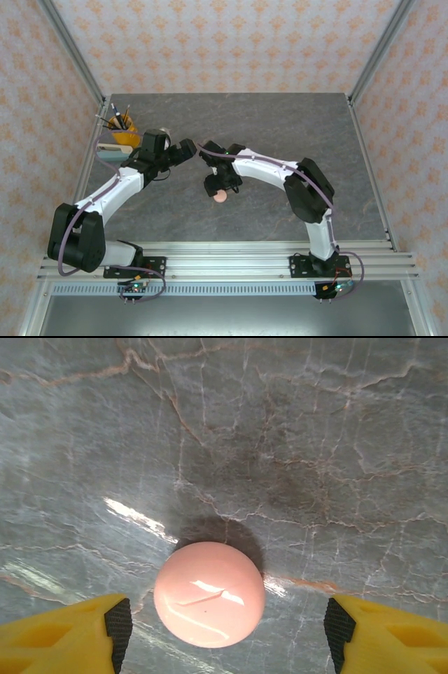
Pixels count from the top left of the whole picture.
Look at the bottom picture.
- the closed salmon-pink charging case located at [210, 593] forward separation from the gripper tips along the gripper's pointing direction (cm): 1.6
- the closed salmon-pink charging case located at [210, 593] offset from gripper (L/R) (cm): 0.7 left
